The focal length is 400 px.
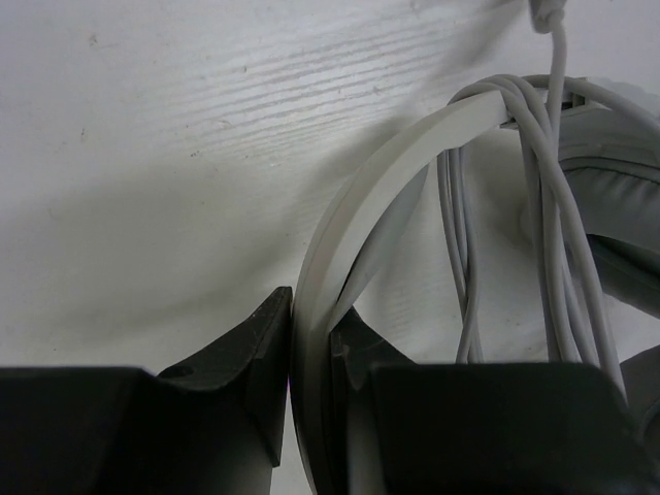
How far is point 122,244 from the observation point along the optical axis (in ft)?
0.52

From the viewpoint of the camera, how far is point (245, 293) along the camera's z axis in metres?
0.18

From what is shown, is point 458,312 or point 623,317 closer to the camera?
point 458,312

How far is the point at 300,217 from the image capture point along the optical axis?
0.18 meters

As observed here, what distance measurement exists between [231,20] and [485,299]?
0.18 metres

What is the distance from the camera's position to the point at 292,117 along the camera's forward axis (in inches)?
6.51

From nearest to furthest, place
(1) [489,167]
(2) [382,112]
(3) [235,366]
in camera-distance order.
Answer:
(3) [235,366] < (2) [382,112] < (1) [489,167]

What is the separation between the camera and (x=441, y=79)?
0.589ft

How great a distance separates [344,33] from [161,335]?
0.15m

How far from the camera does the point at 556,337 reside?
0.413 ft

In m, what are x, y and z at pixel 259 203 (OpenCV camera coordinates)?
(-0.031, -0.021, 0.170)

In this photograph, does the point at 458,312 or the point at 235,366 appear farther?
the point at 458,312

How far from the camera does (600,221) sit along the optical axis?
0.487ft

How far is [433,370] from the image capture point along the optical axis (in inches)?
1.34

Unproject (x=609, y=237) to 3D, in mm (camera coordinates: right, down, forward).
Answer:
(103, -6, 148)

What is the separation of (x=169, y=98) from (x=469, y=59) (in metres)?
0.13

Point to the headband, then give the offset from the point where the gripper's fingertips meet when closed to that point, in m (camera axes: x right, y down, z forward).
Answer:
(383,175), offset (0.019, -0.037, -0.041)

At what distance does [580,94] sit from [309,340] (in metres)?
0.12
